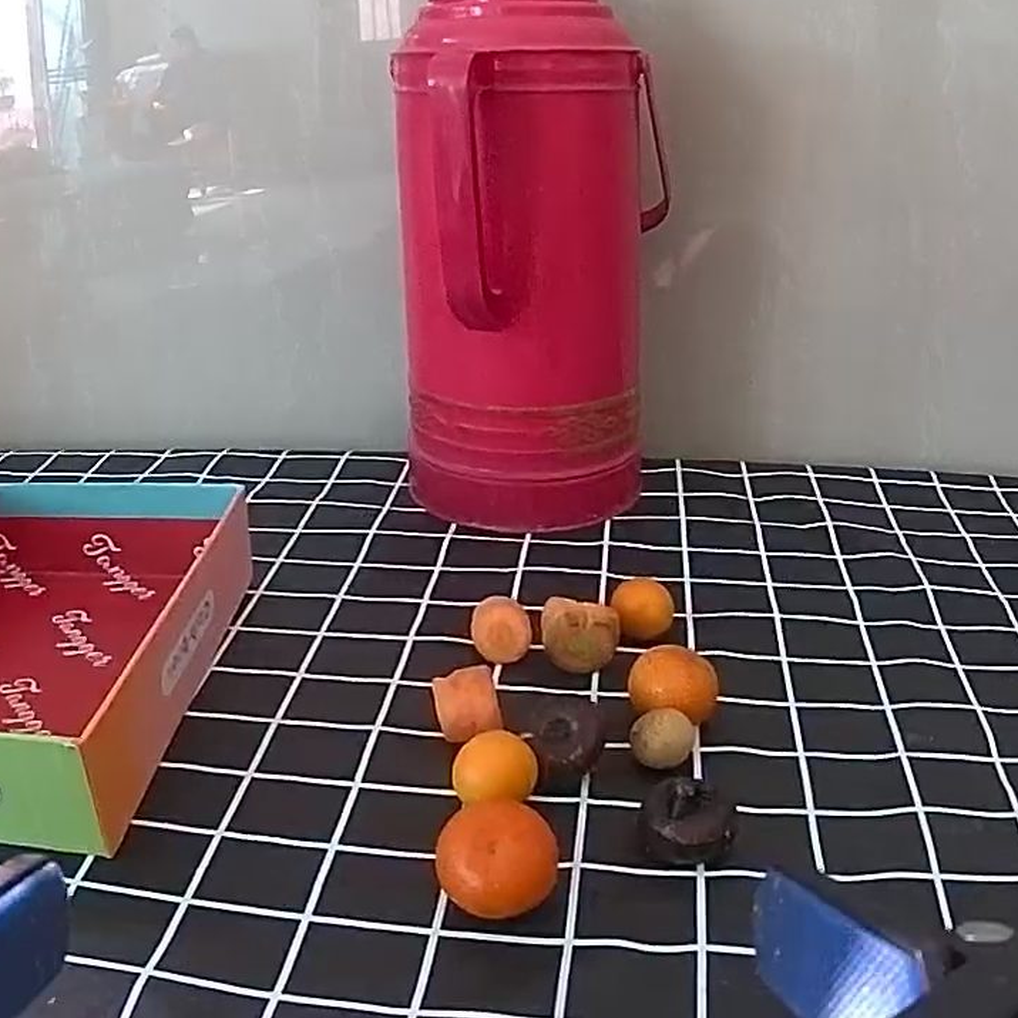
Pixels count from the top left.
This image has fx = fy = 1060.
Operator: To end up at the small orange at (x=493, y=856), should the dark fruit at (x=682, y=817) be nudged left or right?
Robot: left
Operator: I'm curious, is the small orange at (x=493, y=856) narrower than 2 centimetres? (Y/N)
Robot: N
